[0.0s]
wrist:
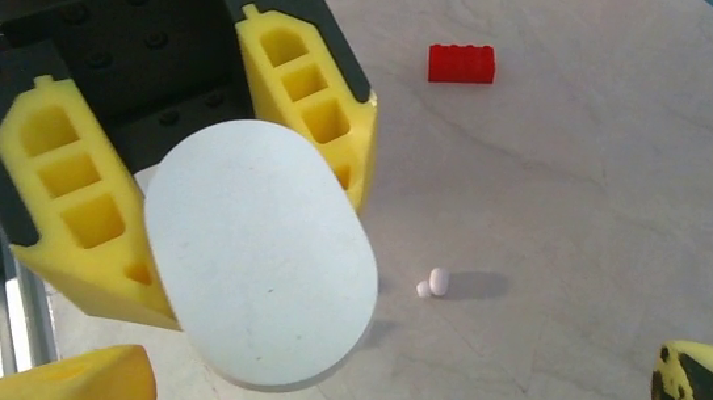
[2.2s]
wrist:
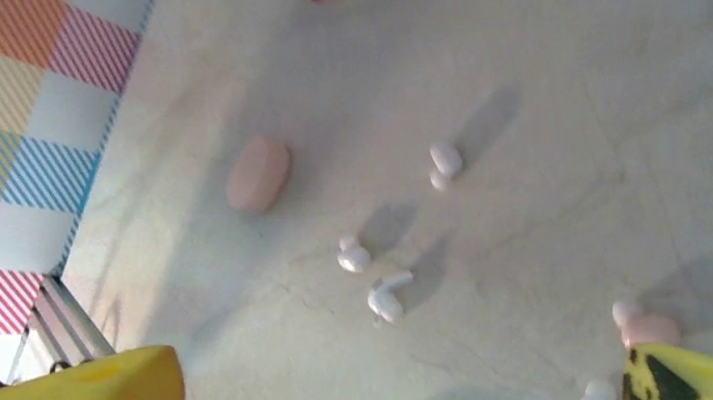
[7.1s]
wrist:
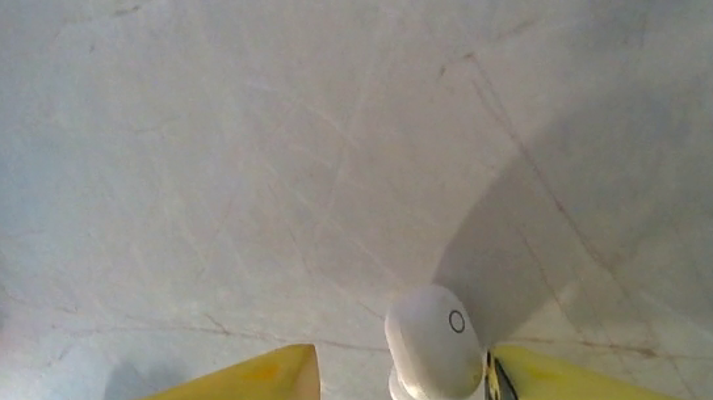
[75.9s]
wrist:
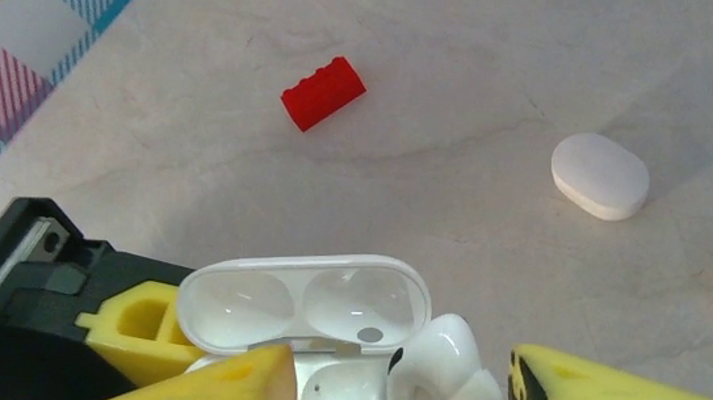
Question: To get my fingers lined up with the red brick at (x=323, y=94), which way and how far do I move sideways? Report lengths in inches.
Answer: left by 2.3 inches

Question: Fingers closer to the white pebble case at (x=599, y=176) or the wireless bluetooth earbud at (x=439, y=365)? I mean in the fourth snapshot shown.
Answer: the wireless bluetooth earbud

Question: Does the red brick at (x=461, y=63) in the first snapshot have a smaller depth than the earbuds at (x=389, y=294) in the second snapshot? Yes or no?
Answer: no

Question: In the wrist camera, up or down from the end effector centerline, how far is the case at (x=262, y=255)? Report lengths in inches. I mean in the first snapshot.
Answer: up by 0.6 inches

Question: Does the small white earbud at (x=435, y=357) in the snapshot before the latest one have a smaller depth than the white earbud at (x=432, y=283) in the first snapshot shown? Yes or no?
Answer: yes

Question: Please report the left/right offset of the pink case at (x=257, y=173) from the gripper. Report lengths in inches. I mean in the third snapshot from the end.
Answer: left by 4.0 inches

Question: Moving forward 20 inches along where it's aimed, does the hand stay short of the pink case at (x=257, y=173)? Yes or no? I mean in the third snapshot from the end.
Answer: no

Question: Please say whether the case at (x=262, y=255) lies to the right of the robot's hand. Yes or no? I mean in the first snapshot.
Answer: no

